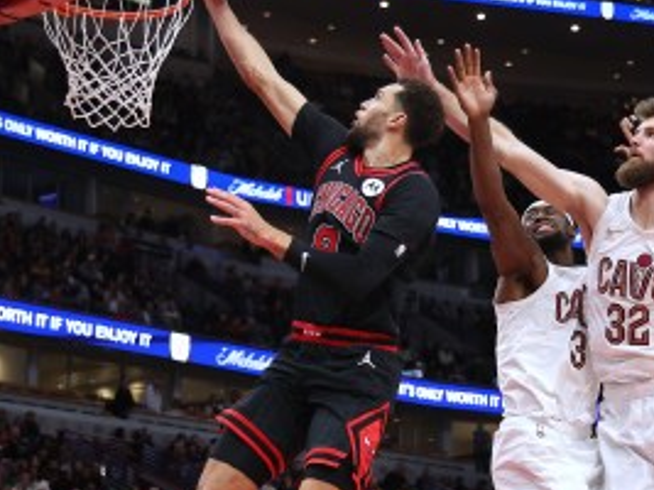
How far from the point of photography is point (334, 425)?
6.54 m

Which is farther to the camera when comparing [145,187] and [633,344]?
[145,187]

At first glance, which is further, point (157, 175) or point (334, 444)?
point (157, 175)

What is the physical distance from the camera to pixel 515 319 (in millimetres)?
7220

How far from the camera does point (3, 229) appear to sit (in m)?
32.7

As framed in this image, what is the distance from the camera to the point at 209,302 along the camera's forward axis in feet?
117

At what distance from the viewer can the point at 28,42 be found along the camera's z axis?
36.3 meters

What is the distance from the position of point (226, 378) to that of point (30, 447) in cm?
1050

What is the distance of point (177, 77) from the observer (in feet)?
129

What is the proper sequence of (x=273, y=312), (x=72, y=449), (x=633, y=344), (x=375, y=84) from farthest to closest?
(x=375, y=84) → (x=273, y=312) → (x=72, y=449) → (x=633, y=344)

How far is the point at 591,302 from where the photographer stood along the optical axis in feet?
21.6

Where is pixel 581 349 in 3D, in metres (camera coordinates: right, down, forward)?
(1.14, 0.47, 7.19)

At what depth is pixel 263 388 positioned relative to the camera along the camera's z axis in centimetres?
681

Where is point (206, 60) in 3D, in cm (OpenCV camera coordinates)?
(-298, -459, 4046)

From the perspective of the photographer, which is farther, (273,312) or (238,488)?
(273,312)

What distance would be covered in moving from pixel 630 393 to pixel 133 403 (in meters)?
27.3

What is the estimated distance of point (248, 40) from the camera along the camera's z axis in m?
7.46

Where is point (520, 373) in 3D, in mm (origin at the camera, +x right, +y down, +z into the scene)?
(857, 569, 7107)

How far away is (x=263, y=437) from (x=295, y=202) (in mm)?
29356

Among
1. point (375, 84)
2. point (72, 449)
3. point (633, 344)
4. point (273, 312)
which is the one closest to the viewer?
point (633, 344)

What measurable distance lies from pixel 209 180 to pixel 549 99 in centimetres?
1408

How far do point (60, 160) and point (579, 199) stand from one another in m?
29.1

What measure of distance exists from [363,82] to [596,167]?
6486mm
